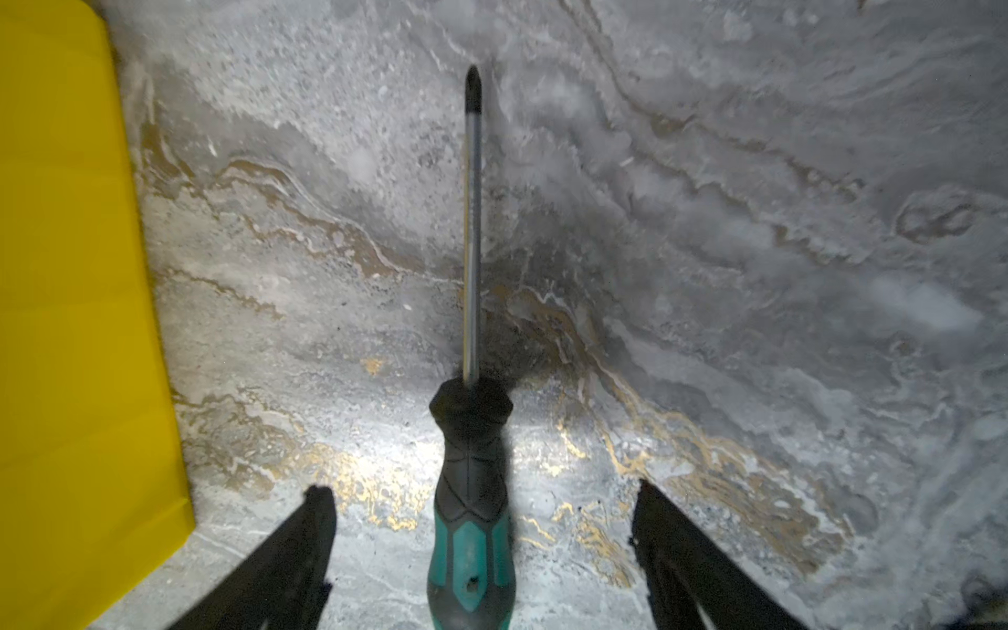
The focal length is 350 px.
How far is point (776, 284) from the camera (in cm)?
12.1
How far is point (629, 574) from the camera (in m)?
0.141
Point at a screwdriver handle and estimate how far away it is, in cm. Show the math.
Location: (470, 576)
Edge pixels: (434, 503), (506, 503)
Apparent size = 506 - 434 = 72 px
Real size ≈ 2.5 cm
Distance from the camera = focal length * real size / apparent size = 350 * 2.5 / 72 = 12.2 cm
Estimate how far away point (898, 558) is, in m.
0.125
